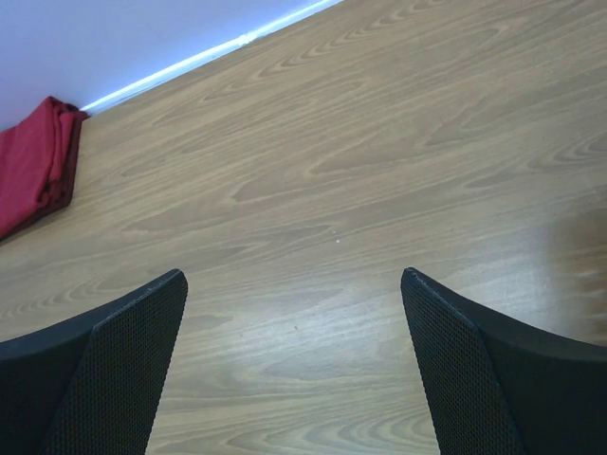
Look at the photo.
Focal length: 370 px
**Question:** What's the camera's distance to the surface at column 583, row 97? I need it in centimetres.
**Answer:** approximately 34.8 centimetres

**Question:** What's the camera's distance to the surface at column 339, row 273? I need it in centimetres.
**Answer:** approximately 39.7 centimetres

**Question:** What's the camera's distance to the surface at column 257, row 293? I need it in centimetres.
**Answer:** approximately 42.8 centimetres

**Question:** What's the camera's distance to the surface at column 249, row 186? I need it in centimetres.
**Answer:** approximately 47.2 centimetres

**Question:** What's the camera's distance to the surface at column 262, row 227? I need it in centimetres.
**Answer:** approximately 44.9 centimetres

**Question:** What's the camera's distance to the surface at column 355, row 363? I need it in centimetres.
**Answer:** approximately 36.6 centimetres

